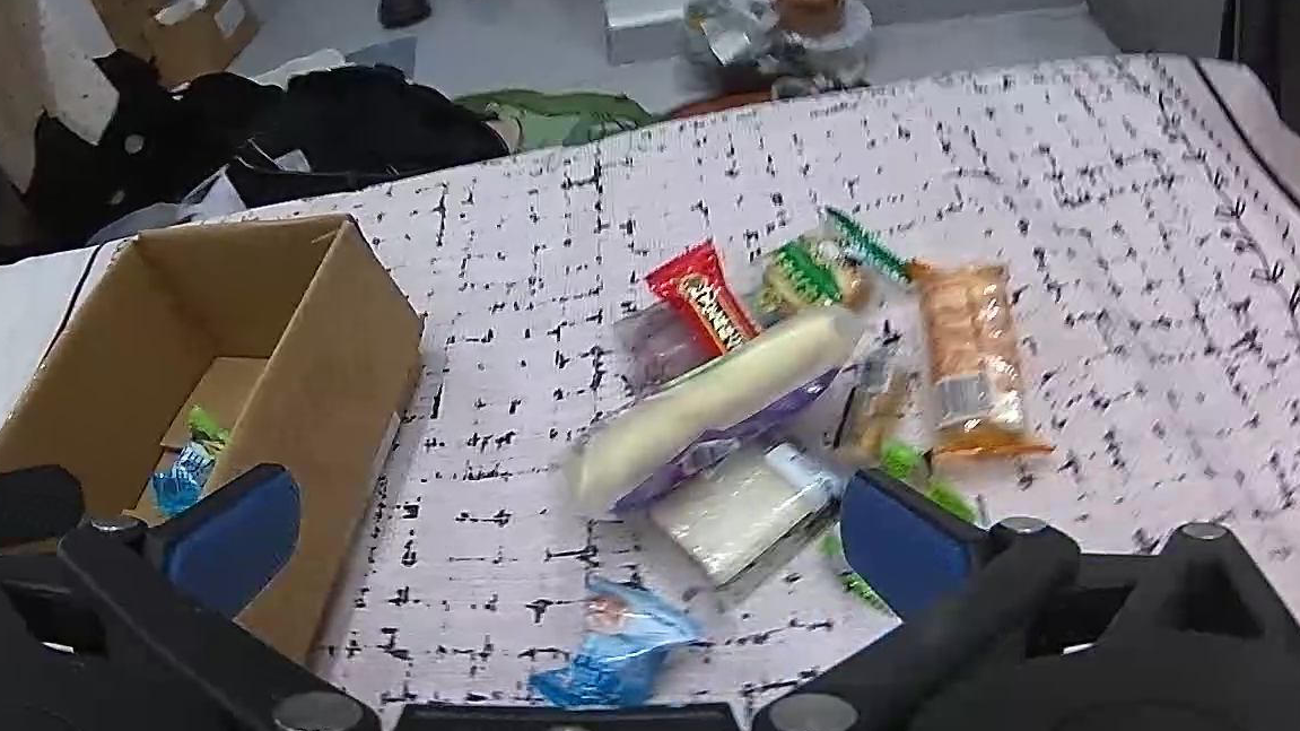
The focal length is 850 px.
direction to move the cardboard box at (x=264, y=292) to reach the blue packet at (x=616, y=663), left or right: right
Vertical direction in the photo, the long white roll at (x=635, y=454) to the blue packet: down.
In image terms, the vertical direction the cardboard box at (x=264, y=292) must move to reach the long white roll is down.
